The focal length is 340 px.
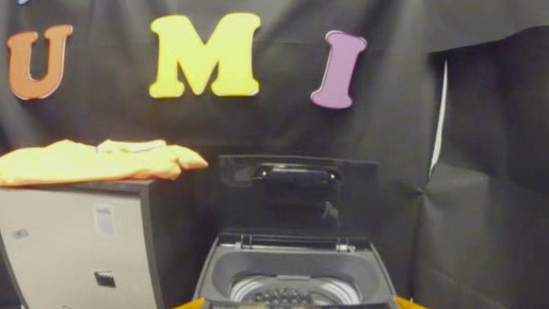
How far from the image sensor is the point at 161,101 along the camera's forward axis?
112.5 cm

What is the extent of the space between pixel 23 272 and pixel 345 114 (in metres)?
1.080

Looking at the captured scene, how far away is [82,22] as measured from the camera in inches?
42.07

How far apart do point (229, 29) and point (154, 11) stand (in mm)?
297

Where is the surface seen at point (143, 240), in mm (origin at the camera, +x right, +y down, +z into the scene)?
(-217, 157, 518)

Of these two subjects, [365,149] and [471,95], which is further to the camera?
[365,149]

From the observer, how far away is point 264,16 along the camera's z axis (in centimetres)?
106.3

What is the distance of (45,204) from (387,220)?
1067 mm

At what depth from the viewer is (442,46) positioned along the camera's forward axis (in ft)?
2.985

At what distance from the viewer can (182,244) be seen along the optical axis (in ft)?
2.260

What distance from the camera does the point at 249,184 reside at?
0.799 m

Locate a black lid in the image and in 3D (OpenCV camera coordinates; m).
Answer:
[297, 198], at (0.055, 0.120, 0.806)

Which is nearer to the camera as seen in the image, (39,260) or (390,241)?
(39,260)

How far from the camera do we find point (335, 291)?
29.25 inches

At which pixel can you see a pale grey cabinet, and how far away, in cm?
[75,269], 51.8 cm

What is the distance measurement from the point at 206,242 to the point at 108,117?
2.203 feet

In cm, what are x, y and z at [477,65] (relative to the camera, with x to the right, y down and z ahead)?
(60.1, -32.0, 87.4)

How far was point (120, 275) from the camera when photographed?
0.526 m
